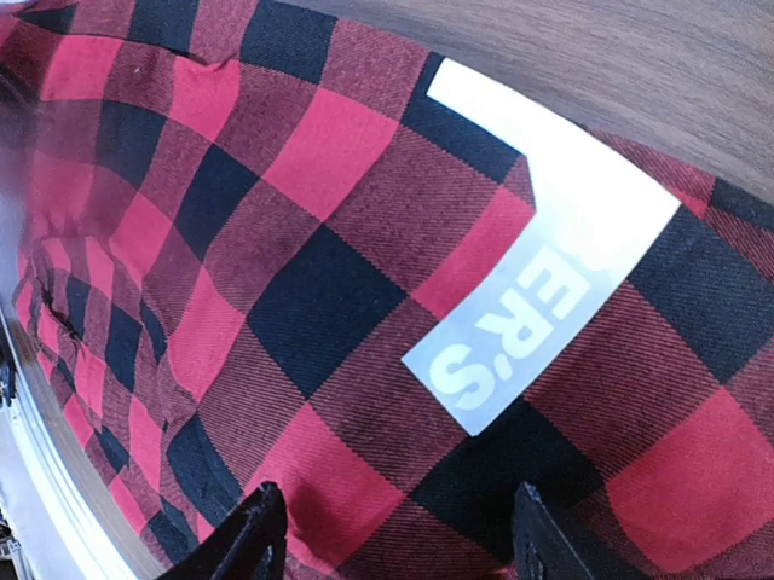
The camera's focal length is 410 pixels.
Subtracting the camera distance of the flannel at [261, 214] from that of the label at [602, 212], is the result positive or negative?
negative
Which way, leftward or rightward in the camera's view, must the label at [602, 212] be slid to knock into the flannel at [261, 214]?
leftward
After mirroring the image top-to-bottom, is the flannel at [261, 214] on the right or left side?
left
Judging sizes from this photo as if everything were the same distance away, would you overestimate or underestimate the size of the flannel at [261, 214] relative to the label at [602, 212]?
underestimate
